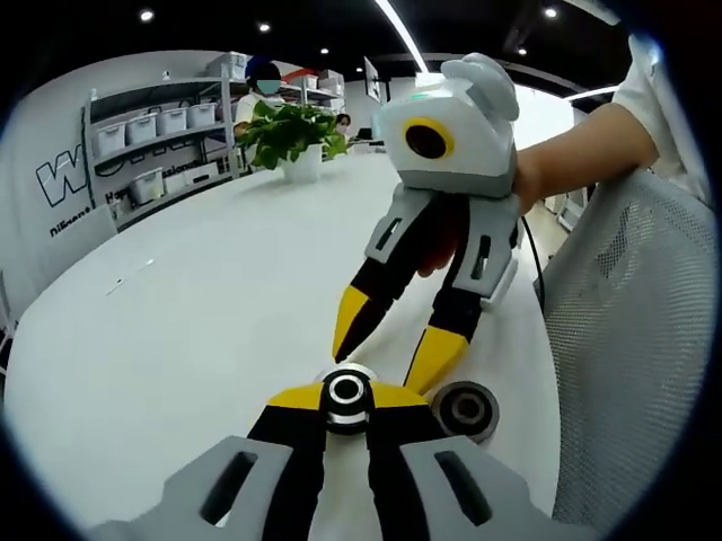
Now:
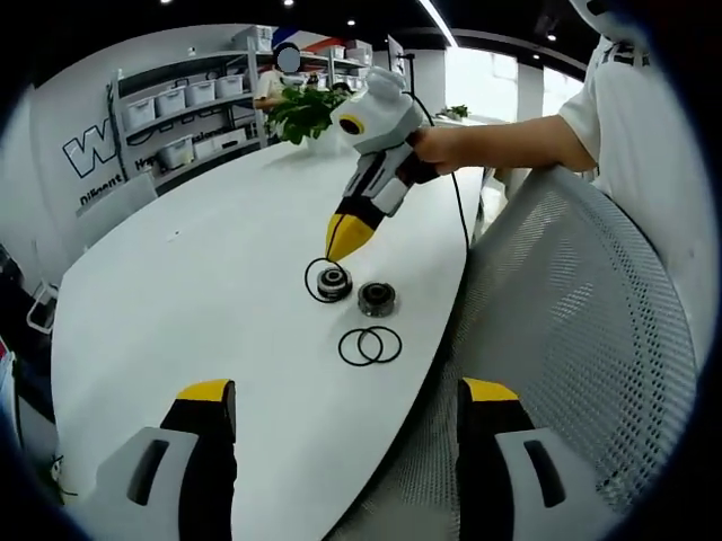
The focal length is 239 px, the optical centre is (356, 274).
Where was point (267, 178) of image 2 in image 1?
[236, 209]
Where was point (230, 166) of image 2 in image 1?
[200, 196]
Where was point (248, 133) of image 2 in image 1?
[220, 167]
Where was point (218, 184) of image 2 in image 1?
[179, 218]
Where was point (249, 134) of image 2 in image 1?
[221, 169]
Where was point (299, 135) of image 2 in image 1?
[274, 158]
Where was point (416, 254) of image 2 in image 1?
hidden
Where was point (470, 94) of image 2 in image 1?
hidden
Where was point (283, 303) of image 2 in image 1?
hidden
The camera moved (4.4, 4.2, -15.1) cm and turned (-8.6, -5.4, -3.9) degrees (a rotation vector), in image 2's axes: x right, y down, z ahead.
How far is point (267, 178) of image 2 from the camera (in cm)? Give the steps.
In image 1: (236, 209)
Lens distortion: too large to triangulate
Estimated depth ≈ 67.6 cm
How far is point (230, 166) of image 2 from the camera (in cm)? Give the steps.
In image 1: (200, 196)
Lens distortion: too large to triangulate
Estimated depth ≈ 94.3 cm
